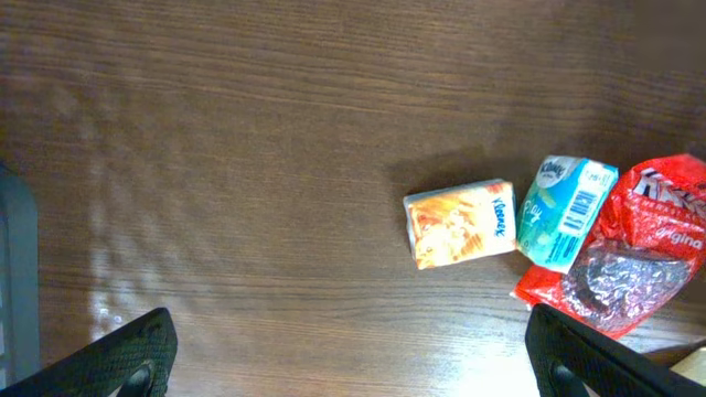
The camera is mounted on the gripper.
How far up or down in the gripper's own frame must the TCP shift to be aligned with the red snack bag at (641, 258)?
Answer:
7.7 centimeters down
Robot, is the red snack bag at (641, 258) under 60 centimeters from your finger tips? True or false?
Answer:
true
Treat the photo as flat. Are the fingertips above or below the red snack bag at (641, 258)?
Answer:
below
